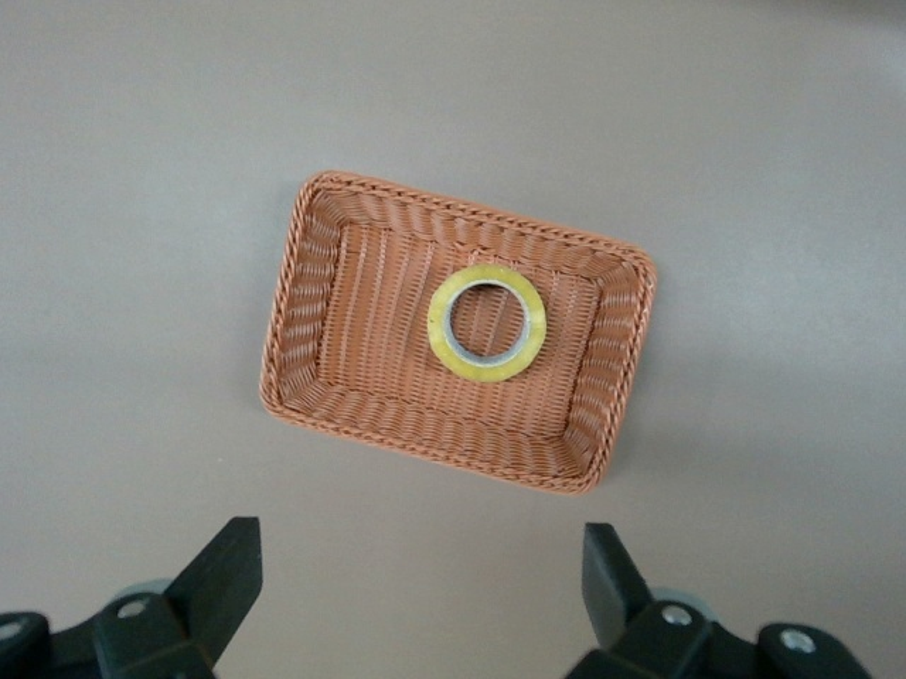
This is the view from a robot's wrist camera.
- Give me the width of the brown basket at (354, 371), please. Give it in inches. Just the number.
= 9.6
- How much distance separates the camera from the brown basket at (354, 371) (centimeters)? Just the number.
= 58.3
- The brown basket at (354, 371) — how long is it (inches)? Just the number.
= 13.5
